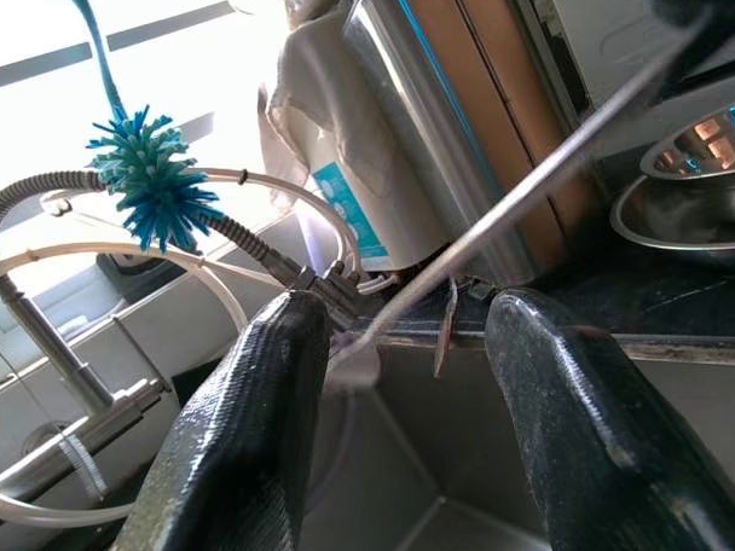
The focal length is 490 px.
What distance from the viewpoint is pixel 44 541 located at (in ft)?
1.234

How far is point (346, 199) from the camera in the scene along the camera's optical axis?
458mm

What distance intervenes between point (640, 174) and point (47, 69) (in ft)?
1.659

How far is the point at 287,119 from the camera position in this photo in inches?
16.86

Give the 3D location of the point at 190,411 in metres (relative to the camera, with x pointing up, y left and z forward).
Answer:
(-0.018, 0.024, 0.065)

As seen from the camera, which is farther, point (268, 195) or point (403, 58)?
point (268, 195)

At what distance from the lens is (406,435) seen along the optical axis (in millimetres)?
507

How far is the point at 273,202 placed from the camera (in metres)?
0.527

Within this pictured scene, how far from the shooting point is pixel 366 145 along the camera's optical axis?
1.328ft

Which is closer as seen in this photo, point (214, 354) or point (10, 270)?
point (10, 270)

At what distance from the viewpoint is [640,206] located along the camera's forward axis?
30.2 centimetres

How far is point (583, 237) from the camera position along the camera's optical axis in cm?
34.2

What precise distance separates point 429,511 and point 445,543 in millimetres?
43

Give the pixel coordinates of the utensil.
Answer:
(518, 185)

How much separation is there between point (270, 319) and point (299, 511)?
30 millimetres

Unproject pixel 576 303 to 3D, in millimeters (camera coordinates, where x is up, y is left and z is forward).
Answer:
(-18, -133, 305)

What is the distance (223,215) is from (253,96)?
0.795ft

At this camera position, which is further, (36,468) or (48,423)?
(48,423)
